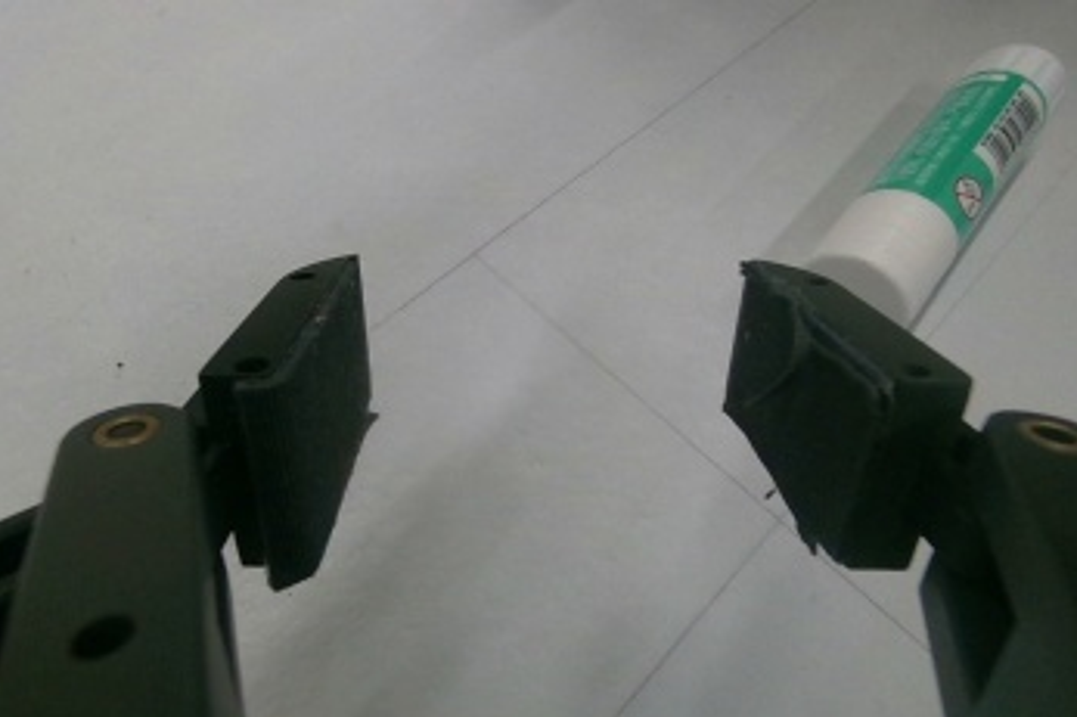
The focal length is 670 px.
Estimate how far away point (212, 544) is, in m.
0.07
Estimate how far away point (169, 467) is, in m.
0.07
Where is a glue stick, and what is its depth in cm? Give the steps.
Position in the image: (895, 240)
Edge pixels: (905, 144), (992, 204)
Size in the image = √((992 − 905)² + (204 − 144)²) = 106 px
Actual size ≈ 2.4 cm
Distance from the camera = focal length × actual size ÷ size in the image = 670 × 2.4 ÷ 106 = 15.2 cm
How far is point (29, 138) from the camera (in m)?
0.18
